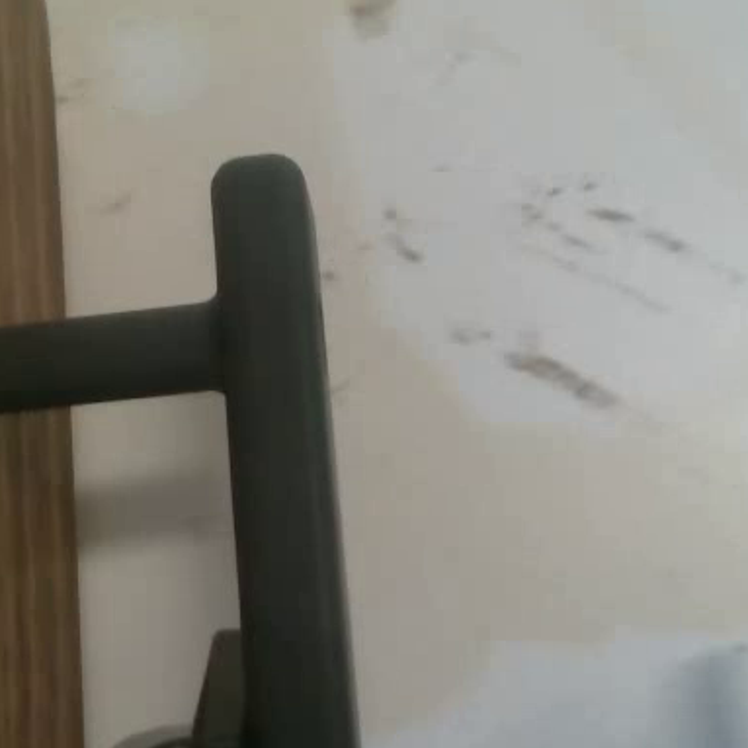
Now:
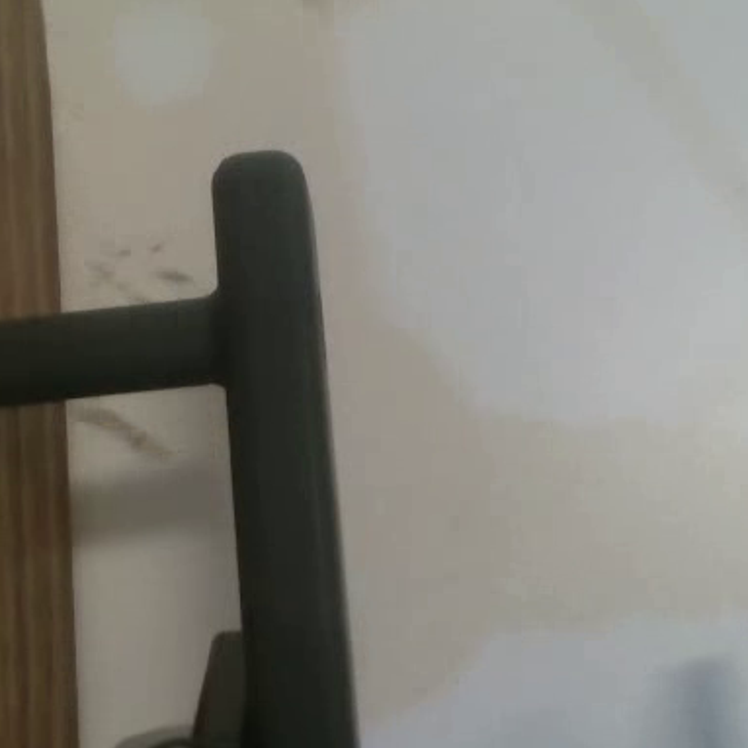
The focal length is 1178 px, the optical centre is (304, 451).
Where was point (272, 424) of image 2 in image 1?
moved
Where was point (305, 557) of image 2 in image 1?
moved
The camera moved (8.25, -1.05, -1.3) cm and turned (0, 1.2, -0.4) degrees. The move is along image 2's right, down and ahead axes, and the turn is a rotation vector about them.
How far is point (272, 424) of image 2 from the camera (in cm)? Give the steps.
In image 1: it moved, so can't triangulate
Depth by eye ≈ 15.5 cm
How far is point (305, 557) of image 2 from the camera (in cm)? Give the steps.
In image 1: it moved, so can't triangulate
Depth by eye ≈ 15.0 cm
